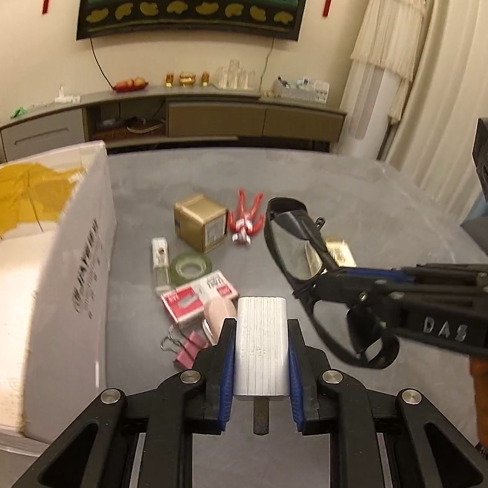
If you could just squeeze the golden cube-shaped box at 201,221 through an opening, would the white ribbed block at 262,344 make it through that same opening?
Yes.
In a smallest-to-largest lineup, would putting the white ribbed block at 262,344 before the golden cube-shaped box at 201,221 be a mistake?
No.
